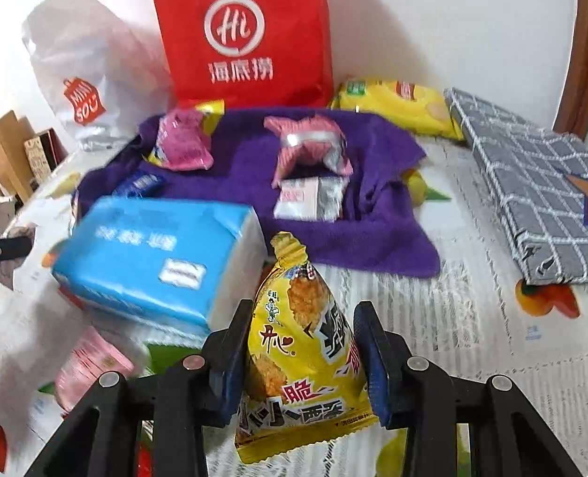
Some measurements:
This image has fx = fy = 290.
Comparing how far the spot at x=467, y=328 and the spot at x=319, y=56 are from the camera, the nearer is the spot at x=467, y=328.
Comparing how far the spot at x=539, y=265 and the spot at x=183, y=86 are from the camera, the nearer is the spot at x=539, y=265.
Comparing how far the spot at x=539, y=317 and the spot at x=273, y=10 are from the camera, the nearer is the spot at x=539, y=317.
